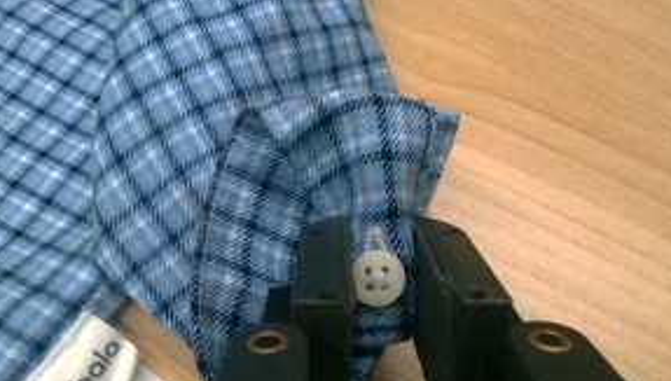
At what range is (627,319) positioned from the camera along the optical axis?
133mm

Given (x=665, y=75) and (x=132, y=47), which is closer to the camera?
(x=132, y=47)

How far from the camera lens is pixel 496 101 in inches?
6.41

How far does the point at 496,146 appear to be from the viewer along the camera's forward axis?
15.5 centimetres

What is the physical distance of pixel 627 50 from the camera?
0.577ft

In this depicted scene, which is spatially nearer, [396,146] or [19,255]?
[396,146]

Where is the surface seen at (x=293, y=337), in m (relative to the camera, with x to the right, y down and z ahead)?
(-0.006, 0.021, 0.071)

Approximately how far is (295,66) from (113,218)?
6.1 centimetres

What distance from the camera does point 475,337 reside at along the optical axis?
0.240ft

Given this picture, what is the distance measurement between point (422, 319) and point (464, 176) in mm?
70

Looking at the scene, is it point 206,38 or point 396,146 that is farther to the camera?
point 206,38

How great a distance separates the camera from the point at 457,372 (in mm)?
74

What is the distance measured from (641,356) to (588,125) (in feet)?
0.233

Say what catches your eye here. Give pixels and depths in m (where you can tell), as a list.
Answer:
- white button (377, 279): 0.090 m
- sleeve cuff (354, 164)

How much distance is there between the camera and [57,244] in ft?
0.391

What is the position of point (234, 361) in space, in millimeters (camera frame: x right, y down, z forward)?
(-13, 22, 65)

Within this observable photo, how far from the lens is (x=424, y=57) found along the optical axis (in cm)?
17.0

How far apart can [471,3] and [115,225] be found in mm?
139
